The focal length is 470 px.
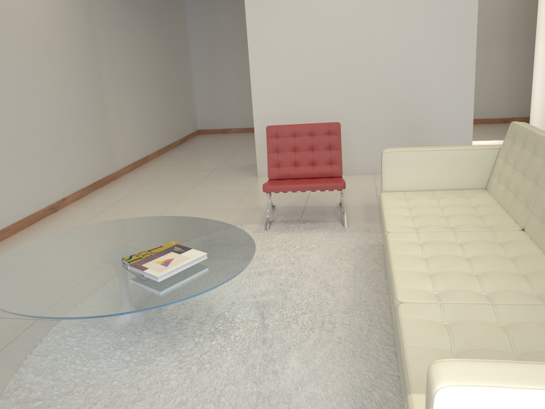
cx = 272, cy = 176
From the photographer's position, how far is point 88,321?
2.77m

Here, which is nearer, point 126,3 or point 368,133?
point 368,133

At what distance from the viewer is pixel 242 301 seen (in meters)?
2.88

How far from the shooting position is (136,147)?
22.4 ft

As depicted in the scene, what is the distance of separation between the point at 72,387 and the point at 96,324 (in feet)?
1.83

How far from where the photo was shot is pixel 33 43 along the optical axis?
4697 millimetres

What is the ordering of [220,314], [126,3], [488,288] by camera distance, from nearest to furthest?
1. [488,288]
2. [220,314]
3. [126,3]

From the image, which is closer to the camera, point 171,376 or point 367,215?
point 171,376

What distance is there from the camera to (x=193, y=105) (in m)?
9.19

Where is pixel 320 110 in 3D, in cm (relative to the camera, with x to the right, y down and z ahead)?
(56, -77, 549)

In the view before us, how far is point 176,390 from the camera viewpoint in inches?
84.0

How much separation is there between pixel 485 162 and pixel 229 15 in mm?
6621

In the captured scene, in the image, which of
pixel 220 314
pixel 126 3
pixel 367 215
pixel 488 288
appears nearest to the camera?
pixel 488 288

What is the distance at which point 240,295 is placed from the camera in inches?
116

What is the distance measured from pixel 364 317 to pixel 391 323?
16cm

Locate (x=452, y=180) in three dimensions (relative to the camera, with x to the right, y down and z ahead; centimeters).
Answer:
(127, 3, 333)

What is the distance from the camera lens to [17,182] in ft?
14.6

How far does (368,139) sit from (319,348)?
3.48 meters

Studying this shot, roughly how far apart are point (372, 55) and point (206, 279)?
3.74 meters

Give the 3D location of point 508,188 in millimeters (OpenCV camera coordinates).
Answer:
(1458, 72, 2917)

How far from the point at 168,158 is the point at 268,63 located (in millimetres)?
2647

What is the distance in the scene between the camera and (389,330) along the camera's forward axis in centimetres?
249
